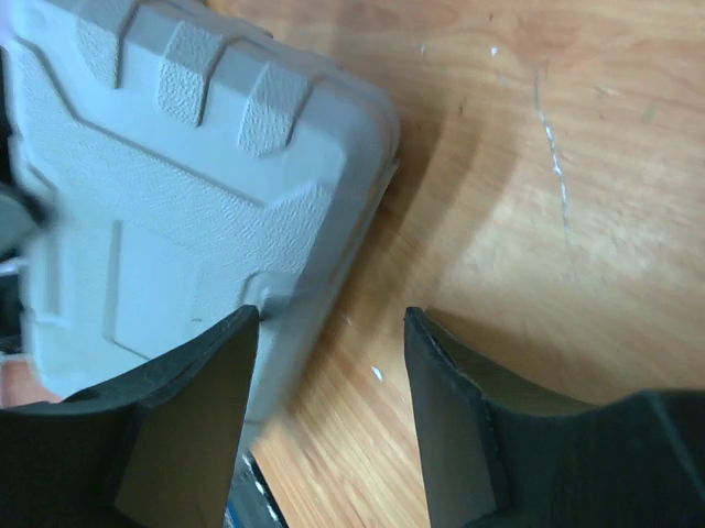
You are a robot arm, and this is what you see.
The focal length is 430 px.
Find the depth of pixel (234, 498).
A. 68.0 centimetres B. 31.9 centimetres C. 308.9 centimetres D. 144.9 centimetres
B.
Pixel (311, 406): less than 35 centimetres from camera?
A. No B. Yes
B.
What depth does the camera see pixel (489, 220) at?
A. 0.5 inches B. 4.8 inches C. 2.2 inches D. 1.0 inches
B.
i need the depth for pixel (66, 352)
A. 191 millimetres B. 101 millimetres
A.
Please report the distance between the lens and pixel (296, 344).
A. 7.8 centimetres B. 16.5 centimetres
B.
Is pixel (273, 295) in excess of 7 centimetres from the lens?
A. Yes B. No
A.
